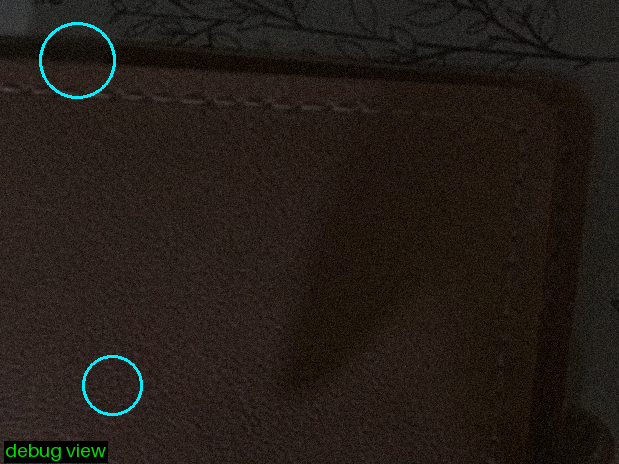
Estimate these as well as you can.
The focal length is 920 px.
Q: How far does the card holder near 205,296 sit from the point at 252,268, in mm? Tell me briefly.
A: About 6mm.
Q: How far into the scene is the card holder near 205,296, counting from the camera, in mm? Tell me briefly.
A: 99mm.
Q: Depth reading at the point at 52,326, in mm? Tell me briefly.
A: I'd estimate 103mm.
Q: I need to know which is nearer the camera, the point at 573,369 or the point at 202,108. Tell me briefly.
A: The point at 202,108 is nearer.
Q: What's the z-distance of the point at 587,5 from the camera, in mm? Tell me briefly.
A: 102mm from the camera.
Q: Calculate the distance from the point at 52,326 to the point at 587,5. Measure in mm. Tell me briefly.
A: Close to 69mm.
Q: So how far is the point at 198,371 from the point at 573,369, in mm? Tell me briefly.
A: Around 47mm, point to point.
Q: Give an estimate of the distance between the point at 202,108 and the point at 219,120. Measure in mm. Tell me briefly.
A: About 2mm apart.
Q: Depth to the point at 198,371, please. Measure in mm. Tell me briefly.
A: I'd estimate 101mm.
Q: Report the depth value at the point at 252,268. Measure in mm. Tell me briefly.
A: The depth is 97mm.
